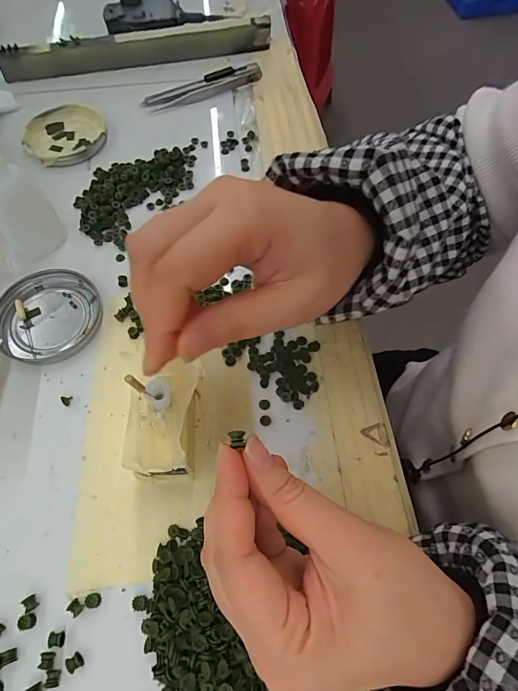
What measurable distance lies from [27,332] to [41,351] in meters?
0.023

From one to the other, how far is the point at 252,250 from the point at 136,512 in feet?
0.544

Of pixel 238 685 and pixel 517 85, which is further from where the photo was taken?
pixel 517 85

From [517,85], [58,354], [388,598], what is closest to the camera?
[388,598]

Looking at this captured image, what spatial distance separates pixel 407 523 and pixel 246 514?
5.05 inches

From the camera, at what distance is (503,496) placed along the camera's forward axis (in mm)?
210

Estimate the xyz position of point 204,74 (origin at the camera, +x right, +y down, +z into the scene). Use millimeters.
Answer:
(-62, -283, 437)

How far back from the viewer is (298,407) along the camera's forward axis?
0.255m

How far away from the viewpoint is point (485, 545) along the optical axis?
170 mm

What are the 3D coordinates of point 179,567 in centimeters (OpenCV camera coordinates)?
(-4.4, 12.1, 19.6)

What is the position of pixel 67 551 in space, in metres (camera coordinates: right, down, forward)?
(-0.112, 0.120, 0.205)

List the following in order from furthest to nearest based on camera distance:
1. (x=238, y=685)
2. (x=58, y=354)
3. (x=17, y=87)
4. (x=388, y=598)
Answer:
(x=17, y=87) → (x=58, y=354) → (x=238, y=685) → (x=388, y=598)

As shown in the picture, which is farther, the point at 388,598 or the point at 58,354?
the point at 58,354

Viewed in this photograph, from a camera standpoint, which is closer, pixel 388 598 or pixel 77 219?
pixel 388 598

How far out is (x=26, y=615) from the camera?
185mm

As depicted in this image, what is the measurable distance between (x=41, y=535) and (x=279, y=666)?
161 millimetres

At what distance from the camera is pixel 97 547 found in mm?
207

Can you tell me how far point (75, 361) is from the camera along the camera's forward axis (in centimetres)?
26.6

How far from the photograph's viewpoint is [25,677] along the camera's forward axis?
0.566 feet

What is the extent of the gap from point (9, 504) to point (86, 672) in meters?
0.104

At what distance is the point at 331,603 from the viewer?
0.134m

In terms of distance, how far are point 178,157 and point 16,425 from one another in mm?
272

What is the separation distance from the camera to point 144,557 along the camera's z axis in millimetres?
206
